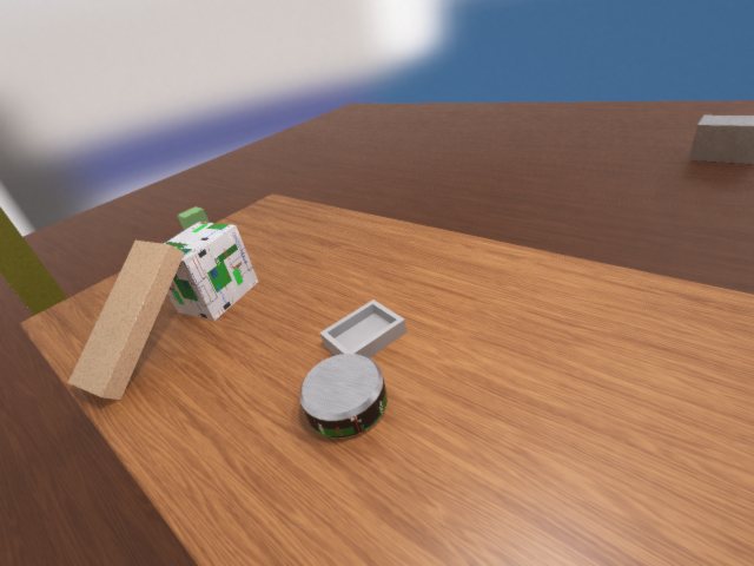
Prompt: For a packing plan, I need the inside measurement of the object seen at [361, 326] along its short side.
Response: 0.048 m

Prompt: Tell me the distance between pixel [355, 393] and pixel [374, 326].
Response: 0.133 m

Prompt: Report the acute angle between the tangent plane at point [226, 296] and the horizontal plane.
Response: 90°

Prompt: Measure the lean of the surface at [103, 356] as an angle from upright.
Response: 56°

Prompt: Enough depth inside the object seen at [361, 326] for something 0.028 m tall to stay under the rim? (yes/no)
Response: no

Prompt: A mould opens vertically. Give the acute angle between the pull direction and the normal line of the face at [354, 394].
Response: 0°

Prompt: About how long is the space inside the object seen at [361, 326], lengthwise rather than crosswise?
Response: 0.071 m

